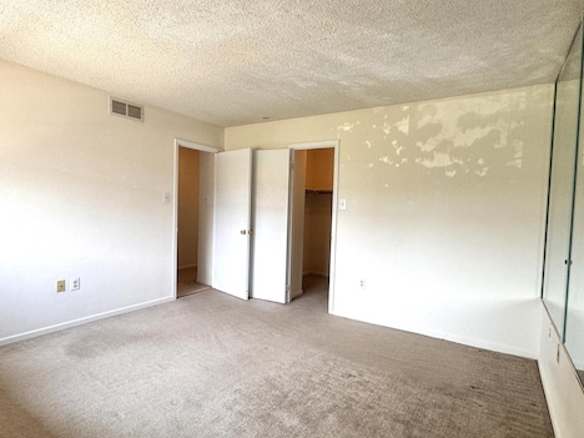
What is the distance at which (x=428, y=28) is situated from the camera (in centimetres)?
204

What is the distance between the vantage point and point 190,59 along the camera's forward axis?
254cm

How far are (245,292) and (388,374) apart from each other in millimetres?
2280

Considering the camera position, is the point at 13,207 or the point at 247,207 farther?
the point at 247,207

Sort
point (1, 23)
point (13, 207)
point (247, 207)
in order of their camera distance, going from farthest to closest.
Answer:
point (247, 207), point (13, 207), point (1, 23)

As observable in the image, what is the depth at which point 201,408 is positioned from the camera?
1993 mm

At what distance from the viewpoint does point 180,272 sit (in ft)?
19.0

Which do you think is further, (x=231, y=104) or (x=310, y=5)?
(x=231, y=104)

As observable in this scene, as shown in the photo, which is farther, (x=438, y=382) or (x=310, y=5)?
(x=438, y=382)

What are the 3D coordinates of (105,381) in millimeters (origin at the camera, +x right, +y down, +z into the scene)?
(-1305, 1134, 2257)

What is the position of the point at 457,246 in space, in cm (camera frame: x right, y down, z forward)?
(160, 27, 324)

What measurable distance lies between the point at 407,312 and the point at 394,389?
4.29ft

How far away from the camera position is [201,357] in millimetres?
2661

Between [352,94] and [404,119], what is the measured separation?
0.66 m

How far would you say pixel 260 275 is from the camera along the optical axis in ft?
14.6

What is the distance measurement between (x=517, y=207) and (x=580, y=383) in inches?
72.6

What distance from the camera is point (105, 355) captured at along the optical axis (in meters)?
2.64

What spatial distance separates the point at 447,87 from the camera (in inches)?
119

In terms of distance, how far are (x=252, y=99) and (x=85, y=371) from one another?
285 cm

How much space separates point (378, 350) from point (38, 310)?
123 inches

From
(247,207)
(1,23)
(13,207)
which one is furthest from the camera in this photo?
(247,207)

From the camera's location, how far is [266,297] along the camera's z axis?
4.37 meters

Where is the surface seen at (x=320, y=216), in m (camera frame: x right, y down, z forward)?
(0.52, -0.04, 6.16)
